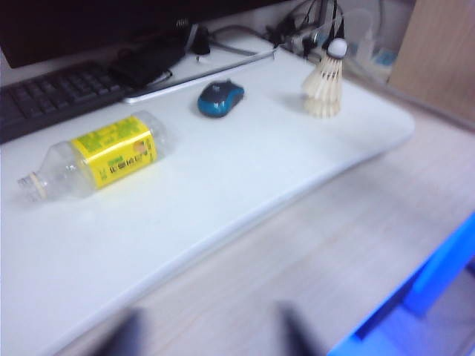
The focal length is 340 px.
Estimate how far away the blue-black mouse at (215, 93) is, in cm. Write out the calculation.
Actual size ≈ 5.2 cm
Opposite edges: (207, 86), (230, 108)
Size in the image = sqrt((230 - 207)^2 + (108 - 86)^2) = 32 px
Depth = focal length * actual size / size in the image = 340 * 5.2 / 32 = 55.2 cm
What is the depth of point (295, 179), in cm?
44.4
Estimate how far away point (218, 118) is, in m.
0.541
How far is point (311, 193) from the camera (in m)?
0.508
